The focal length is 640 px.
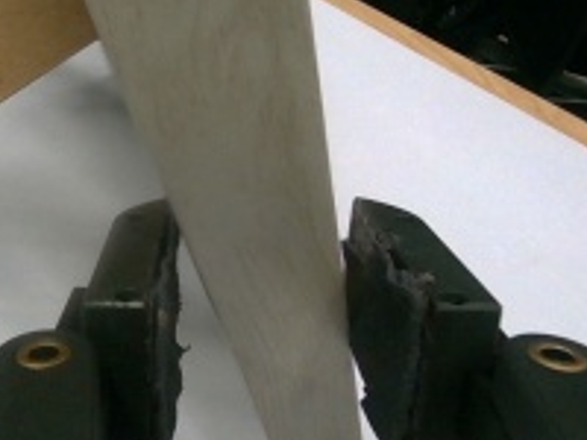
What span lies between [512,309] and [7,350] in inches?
9.33

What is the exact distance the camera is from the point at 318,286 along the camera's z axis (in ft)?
0.320

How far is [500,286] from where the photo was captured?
0.280 meters

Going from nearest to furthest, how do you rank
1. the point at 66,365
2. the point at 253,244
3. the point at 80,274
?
the point at 66,365, the point at 253,244, the point at 80,274

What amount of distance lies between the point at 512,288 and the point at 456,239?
1.25 inches

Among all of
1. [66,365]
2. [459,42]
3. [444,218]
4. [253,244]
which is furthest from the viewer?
[459,42]

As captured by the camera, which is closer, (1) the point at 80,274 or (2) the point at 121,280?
(2) the point at 121,280

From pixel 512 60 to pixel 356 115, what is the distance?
5.442 feet

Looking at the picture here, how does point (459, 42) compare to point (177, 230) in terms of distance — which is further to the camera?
point (459, 42)

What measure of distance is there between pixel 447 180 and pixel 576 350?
264 mm

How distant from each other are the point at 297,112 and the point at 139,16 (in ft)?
0.074

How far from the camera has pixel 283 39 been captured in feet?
0.243

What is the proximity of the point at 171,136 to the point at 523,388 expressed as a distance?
48mm

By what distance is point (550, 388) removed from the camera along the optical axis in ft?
0.224

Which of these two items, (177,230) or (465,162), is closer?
(177,230)

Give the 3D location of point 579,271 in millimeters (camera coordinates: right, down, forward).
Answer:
(124, 23, 302)

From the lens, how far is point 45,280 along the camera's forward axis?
21.8 cm

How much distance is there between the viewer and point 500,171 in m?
0.352

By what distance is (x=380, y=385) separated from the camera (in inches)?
3.62

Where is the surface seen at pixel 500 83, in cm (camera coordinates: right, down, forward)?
(14.5, -9.7, 48.3)

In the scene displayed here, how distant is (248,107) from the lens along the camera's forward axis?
0.078 meters

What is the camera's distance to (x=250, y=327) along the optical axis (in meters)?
0.102

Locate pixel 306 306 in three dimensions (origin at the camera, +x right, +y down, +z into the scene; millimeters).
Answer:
(2, 13, 101)
